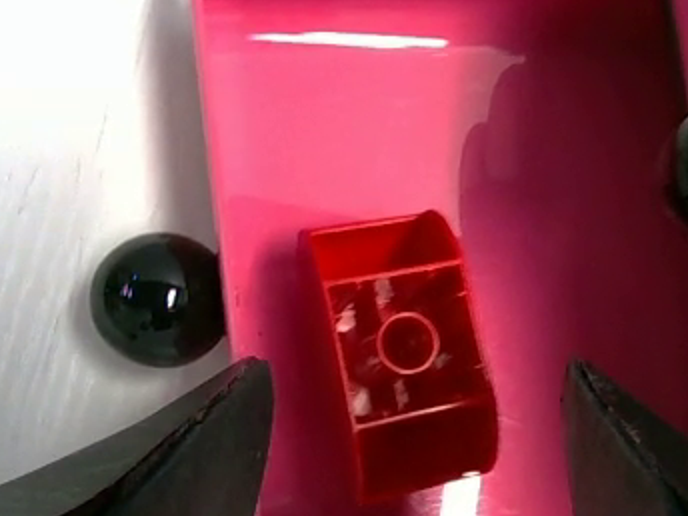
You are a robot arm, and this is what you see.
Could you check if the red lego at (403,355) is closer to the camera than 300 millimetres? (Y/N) Y
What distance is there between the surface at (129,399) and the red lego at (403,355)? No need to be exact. 73 millimetres
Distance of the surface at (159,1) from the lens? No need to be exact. 225 millimetres
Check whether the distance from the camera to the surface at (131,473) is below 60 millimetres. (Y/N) N
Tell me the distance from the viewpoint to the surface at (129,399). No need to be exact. 198 millimetres
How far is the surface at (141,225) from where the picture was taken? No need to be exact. 209 millimetres
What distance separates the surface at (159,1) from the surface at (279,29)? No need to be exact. 34 millimetres
